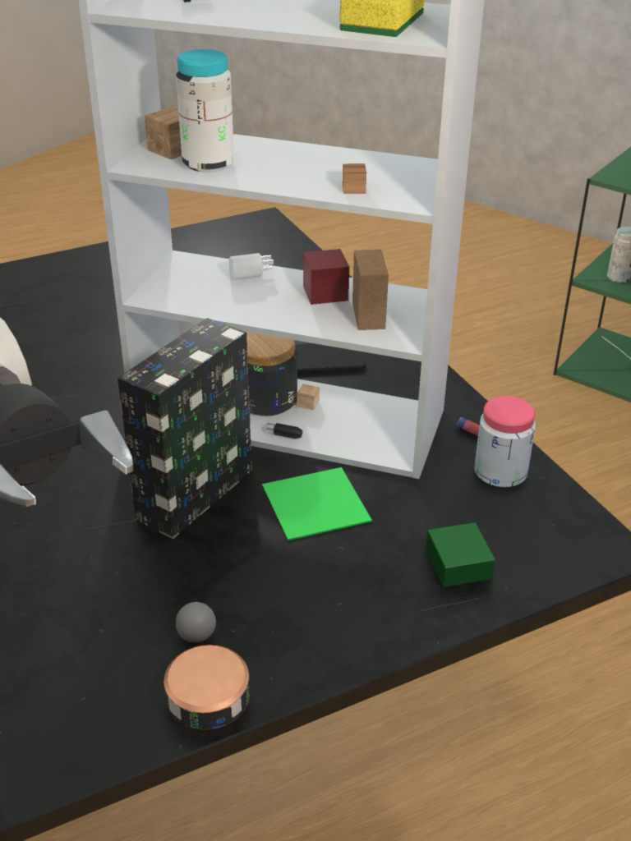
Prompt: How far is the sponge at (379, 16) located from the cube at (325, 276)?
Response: Just about 0.35 m.

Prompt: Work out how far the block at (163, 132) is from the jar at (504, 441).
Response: That's roughly 0.56 m.

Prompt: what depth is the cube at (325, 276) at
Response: I'd say 1.30 m.

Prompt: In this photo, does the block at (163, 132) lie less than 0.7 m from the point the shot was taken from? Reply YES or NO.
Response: NO.

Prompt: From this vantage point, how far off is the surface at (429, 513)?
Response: Roughly 1.29 m.

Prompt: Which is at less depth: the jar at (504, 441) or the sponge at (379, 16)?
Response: That would be the sponge.

